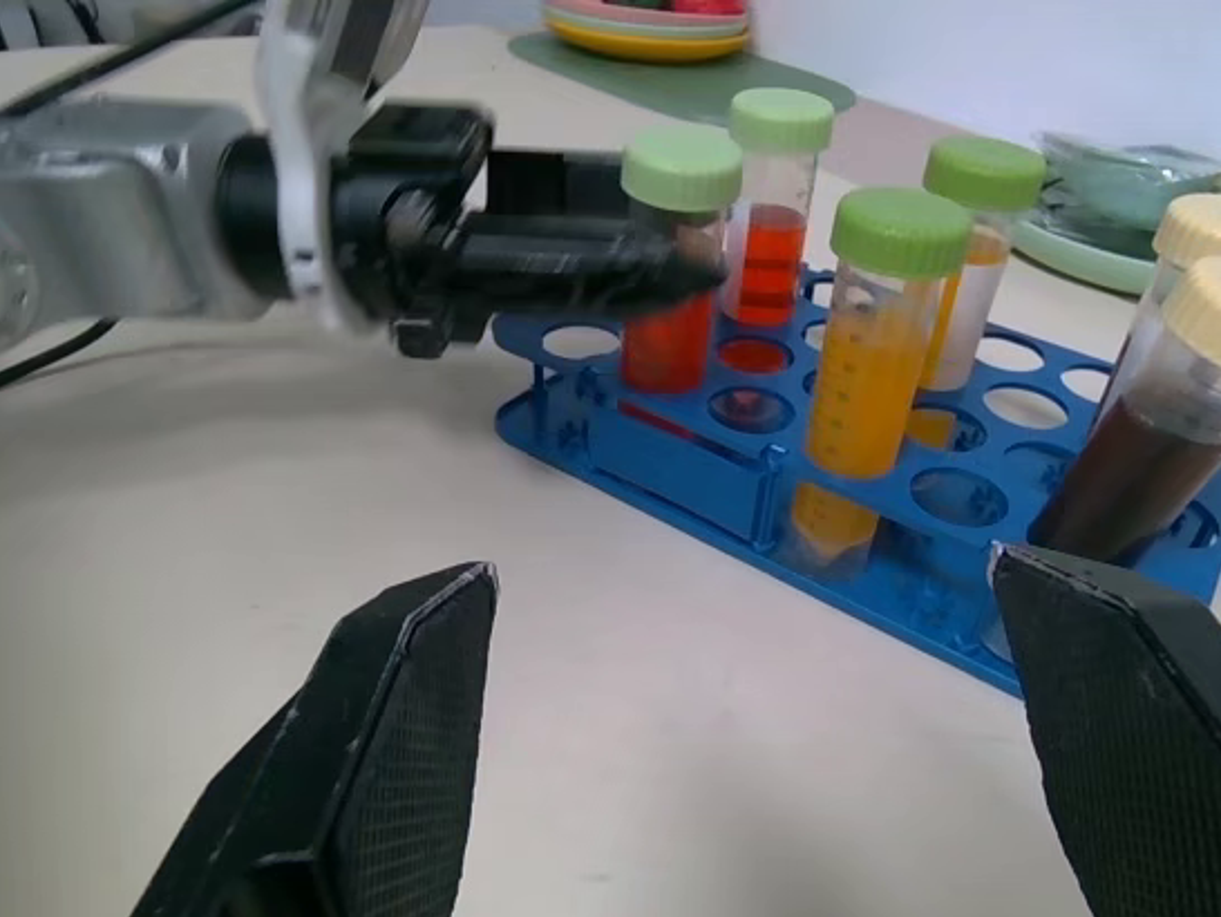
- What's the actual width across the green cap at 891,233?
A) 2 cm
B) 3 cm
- B)
